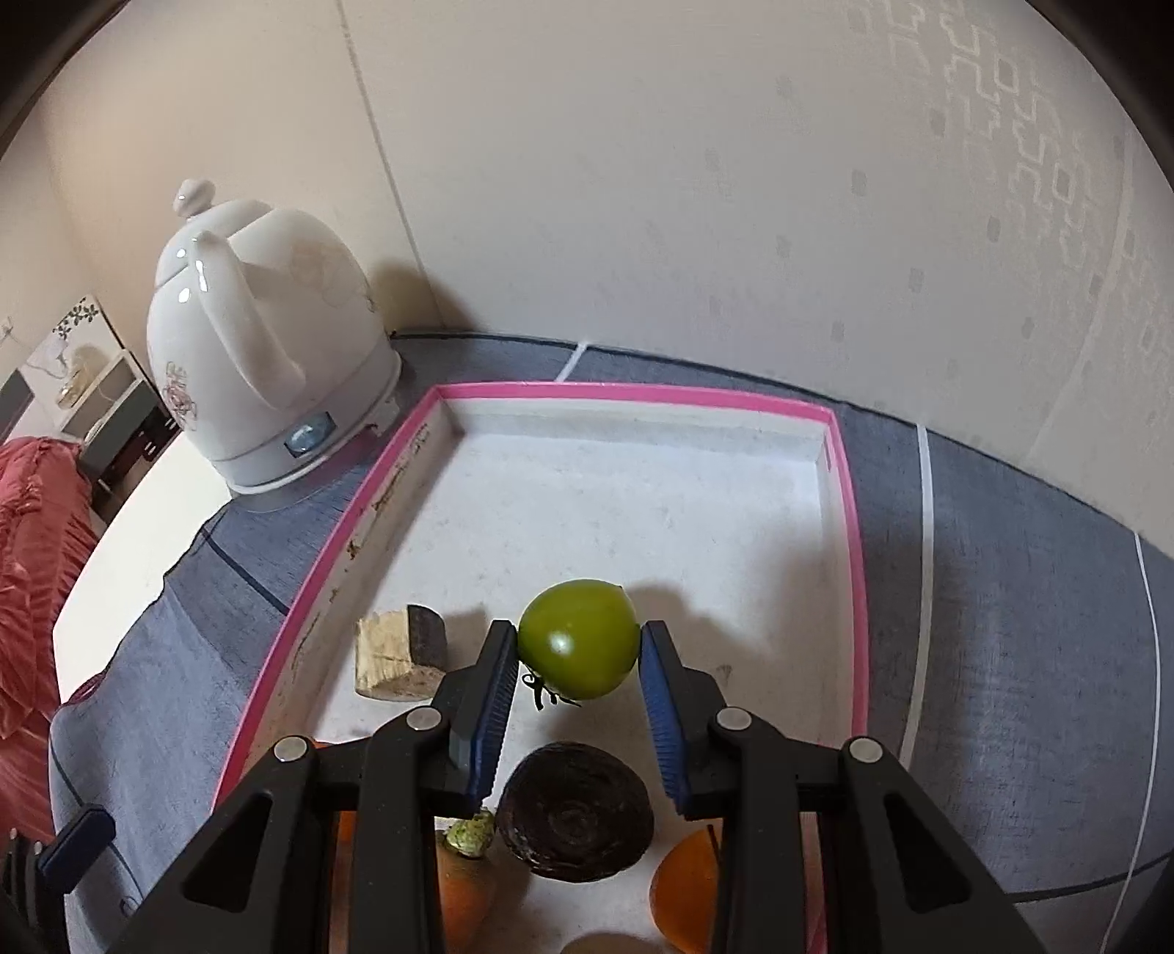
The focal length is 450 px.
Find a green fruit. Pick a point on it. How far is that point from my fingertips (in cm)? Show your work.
Where the fingertips would meet: at (583, 638), depth ≈ 12.9 cm
Green fruit: at (580, 630), depth ≈ 10.5 cm
Forward = object depth - fingertip depth = 10.5 - 12.9 = -2.4 cm
Right of the fingertips ≈ -0.1 cm
Down from the fingertips ≈ -0.9 cm
Total distance = √(forward² + right² + down²) = √((-2.4)² + (-0.1)² + (-0.9)²) = 2.6 cm
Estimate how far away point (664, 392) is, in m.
0.19
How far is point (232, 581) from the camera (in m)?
0.19
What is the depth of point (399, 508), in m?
0.19
